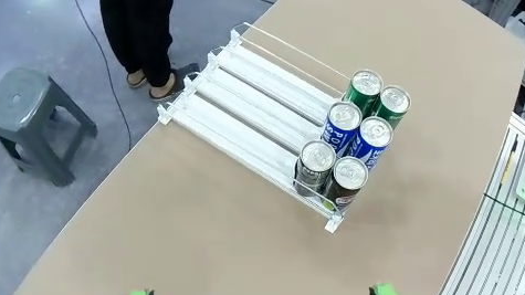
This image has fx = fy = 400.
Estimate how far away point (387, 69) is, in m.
0.801
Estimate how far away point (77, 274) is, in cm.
60.9
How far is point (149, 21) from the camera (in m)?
1.287
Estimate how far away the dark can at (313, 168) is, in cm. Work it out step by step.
True size ≈ 5.0 cm
Edges: (297, 162), (328, 174)
Apparent size = √((328 − 297)² + (174 − 162)²) = 33 px
Depth = focal length × true size / apparent size = 400 × 5.0 / 33 = 60.6 cm
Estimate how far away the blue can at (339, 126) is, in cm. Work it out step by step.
True size ≈ 4.6 cm
Edges: (327, 120), (354, 134)
Apparent size = √((354 − 327)² + (134 − 120)²) = 30 px
Depth = focal length × true size / apparent size = 400 × 4.6 / 30 = 61.3 cm
